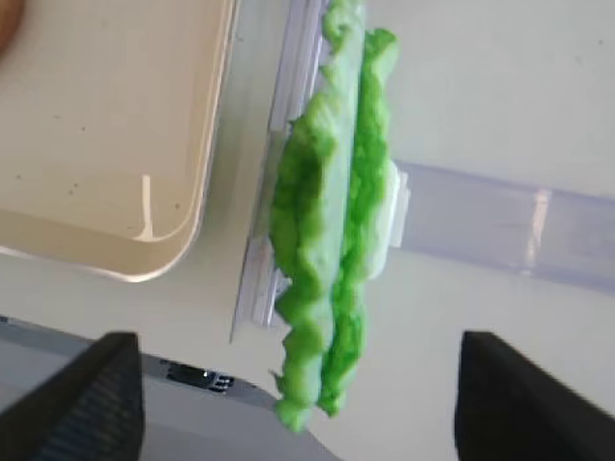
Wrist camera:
Measure how far the surface at x=84, y=240 and the surface at x=248, y=54 are from each other. Reply in plain English. Answer: I'd say 10.2 centimeters.
Which is further off, the surface at x=248, y=54 or the surface at x=332, y=155? Reply in plain English. Answer: The surface at x=248, y=54 is deeper.
What distance separates the surface at x=595, y=390 from the camera? Reply in plain English. Answer: I'd say 25.3 centimeters.
Measure the straight-line distance from the surface at x=595, y=390 to the surface at x=332, y=155. Reply in plain English. Answer: About 18.0 centimeters.
For this image, determine the depth of the surface at x=84, y=240. Reply in plain English. Answer: Looks like 26.9 centimeters.
How far is the surface at x=44, y=311 beyond the surface at x=613, y=122 as seen from the camera? Reply in plain English. Answer: Just about 4.8 centimeters.
Tell me how far into the scene the surface at x=407, y=384 sits, measured from the camera. Reply in plain English. Answer: It's roughly 26.5 centimeters from the lens.
